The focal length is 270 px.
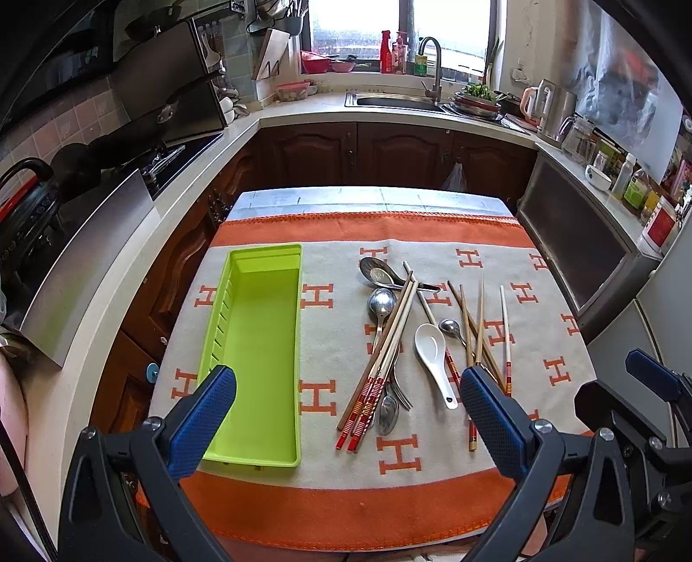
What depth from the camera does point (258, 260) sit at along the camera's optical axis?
1.309ft

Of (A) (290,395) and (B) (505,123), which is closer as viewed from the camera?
(A) (290,395)

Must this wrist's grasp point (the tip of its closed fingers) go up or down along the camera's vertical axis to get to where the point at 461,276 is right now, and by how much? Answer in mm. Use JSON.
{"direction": "up", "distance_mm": 64}

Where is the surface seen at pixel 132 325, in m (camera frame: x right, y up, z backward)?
(-0.340, -0.051, -0.326)

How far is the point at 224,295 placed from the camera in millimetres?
347

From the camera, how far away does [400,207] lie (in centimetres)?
53.4

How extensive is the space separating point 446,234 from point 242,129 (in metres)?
0.687

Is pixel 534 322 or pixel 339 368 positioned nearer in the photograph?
pixel 339 368

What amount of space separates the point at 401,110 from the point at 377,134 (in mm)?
131

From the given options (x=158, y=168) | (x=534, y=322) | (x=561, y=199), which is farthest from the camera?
(x=561, y=199)

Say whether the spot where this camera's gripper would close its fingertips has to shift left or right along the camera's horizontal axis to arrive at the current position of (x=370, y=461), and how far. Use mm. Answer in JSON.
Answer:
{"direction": "right", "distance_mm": 28}

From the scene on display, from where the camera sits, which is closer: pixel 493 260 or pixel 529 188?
pixel 493 260

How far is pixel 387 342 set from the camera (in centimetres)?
31.8

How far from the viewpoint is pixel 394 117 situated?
757mm

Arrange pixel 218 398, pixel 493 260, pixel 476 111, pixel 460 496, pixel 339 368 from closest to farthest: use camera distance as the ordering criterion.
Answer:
1. pixel 218 398
2. pixel 460 496
3. pixel 339 368
4. pixel 493 260
5. pixel 476 111

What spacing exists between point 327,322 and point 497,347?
0.793 ft

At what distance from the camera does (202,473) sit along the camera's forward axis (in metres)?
0.222

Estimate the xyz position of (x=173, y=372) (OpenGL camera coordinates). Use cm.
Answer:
(-23.6, -11.0, -30.2)

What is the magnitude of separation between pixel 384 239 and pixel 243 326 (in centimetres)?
27.7

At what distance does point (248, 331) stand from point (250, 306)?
0.042m

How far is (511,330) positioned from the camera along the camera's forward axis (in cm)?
33.8

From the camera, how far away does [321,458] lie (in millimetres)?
245

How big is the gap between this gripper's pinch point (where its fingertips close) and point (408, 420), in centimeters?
19.0

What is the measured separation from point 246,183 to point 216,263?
470 mm

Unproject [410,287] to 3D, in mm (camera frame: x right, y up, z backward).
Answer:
(92, 8, -364)

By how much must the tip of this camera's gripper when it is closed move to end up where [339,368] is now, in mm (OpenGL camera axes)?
(-5, -56, -183)

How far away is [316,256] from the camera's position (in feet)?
1.430
